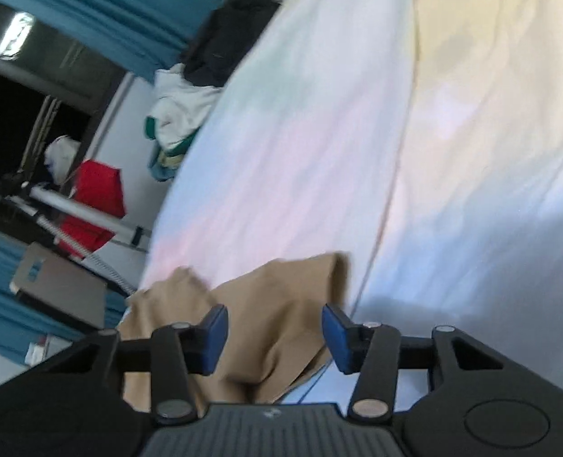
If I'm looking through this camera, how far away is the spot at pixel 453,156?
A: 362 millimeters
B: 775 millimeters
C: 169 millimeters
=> C: 169 millimeters
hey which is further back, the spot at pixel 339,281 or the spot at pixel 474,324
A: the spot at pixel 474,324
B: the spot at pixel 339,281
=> B: the spot at pixel 339,281
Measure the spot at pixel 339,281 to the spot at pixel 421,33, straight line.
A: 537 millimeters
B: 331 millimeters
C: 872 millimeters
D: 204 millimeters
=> D: 204 millimeters
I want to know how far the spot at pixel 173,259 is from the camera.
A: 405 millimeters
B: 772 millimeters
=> A: 405 millimeters
